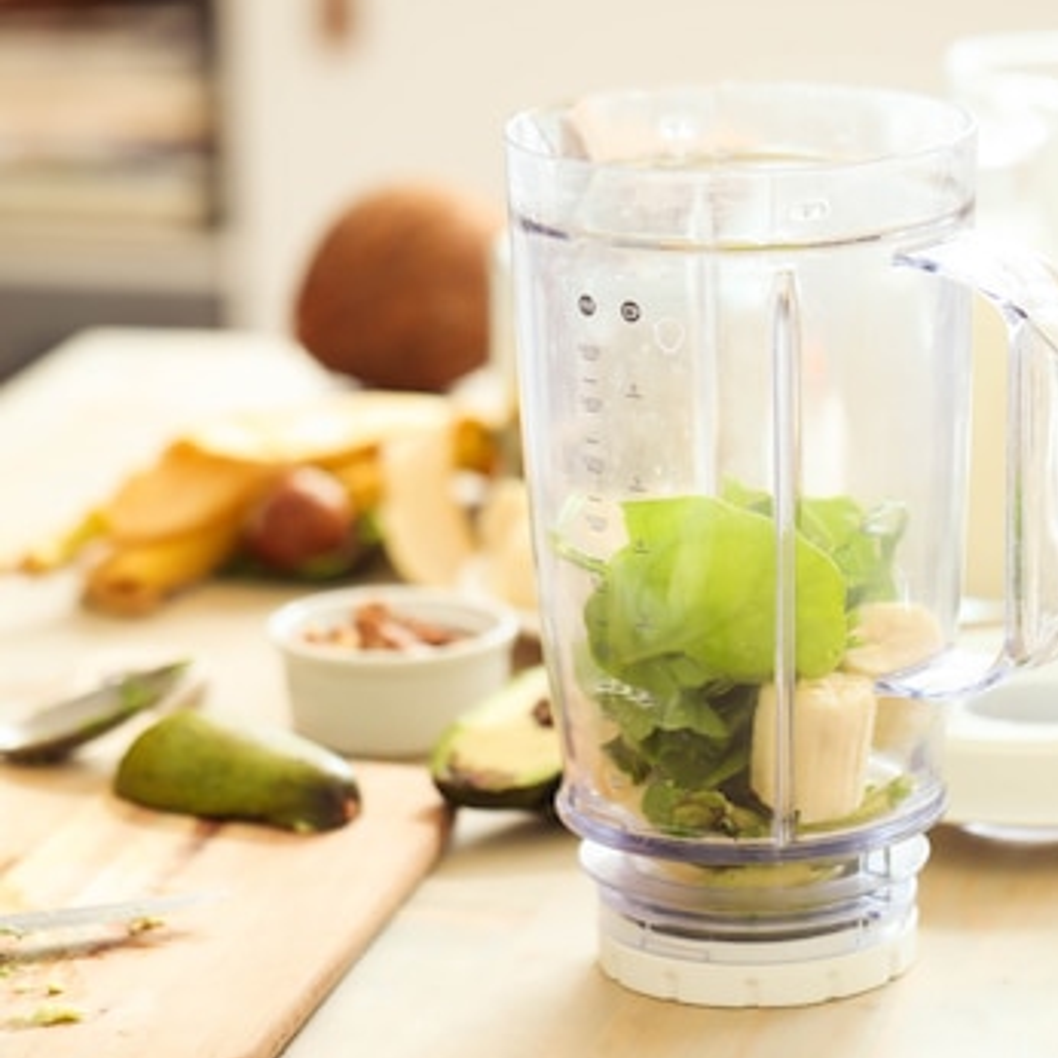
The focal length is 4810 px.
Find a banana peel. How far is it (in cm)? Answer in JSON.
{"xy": [243, 469], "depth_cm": 169.4}
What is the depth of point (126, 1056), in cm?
124.4
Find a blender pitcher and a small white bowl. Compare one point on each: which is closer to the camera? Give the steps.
Blender pitcher: at (775, 509), depth ≈ 126.4 cm
Small white bowl: at (389, 677), depth ≈ 148.8 cm
Comparison: 126.4 < 148.8
Closer to the camera: blender pitcher
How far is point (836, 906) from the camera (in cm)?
129.7
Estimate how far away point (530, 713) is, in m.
1.45
